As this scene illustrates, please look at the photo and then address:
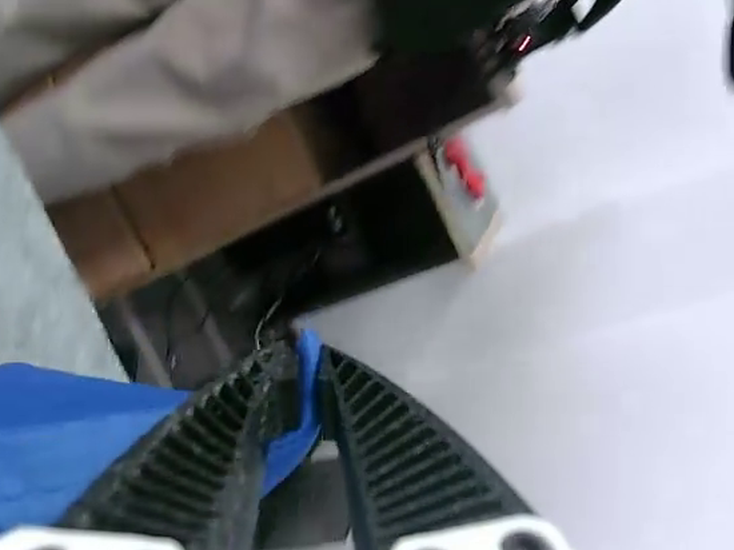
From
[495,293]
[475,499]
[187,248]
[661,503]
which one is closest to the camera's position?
[475,499]

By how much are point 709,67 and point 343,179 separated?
0.695 meters

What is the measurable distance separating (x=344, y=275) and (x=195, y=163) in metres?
0.537

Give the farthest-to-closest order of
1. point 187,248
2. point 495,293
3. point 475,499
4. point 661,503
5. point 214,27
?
1. point 495,293
2. point 187,248
3. point 661,503
4. point 214,27
5. point 475,499

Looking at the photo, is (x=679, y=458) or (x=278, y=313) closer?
(x=679, y=458)

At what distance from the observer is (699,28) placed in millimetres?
1089

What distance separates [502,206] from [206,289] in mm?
724

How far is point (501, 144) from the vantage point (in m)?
1.259

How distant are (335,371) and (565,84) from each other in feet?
3.956

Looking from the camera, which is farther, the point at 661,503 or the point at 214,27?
the point at 661,503

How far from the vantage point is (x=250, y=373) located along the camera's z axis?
120 mm

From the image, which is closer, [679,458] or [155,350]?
[679,458]

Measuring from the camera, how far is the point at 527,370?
3.513 ft

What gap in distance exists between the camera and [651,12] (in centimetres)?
111.2

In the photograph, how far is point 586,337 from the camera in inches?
41.10

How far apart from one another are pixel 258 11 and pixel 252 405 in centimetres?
59.4

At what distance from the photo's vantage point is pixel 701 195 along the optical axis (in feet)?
3.481

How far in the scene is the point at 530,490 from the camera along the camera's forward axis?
898 mm

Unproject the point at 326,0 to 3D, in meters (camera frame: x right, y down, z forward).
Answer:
(-0.041, -0.279, 0.608)

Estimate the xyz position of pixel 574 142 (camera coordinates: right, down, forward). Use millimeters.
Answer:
(402, -258, 1196)

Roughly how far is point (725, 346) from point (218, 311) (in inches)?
41.25

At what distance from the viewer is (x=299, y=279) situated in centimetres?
142.7

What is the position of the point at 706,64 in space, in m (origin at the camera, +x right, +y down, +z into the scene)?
(0.598, -0.372, 1.094)
